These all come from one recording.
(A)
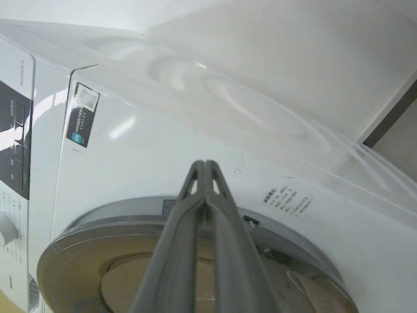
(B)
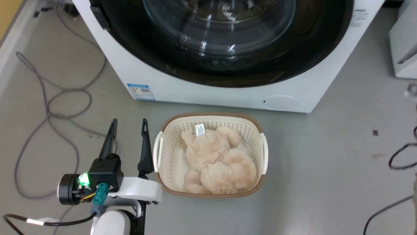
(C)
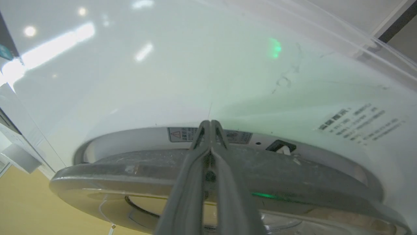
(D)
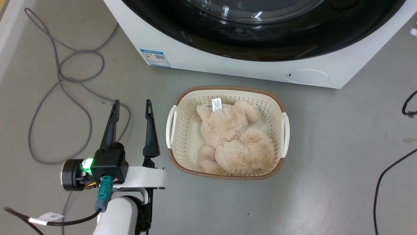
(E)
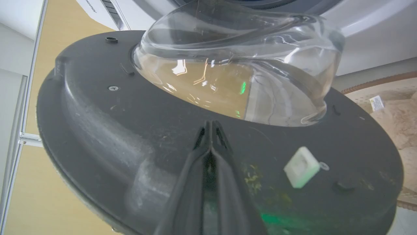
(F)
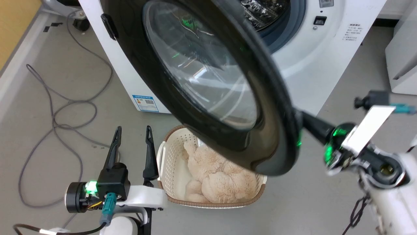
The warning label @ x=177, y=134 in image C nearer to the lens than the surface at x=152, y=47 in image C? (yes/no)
no
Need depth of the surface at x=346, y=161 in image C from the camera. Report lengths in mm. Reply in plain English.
The z-distance from the camera to the surface at x=346, y=161 in image C is 133mm.
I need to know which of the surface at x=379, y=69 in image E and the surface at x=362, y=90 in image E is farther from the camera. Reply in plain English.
Of the surface at x=379, y=69 in image E and the surface at x=362, y=90 in image E, the camera is farther from the surface at x=379, y=69 in image E.
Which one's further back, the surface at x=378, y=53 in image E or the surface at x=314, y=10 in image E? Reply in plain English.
In terms of distance to the camera, between the surface at x=378, y=53 in image E and the surface at x=314, y=10 in image E the larger belongs to the surface at x=378, y=53 in image E.
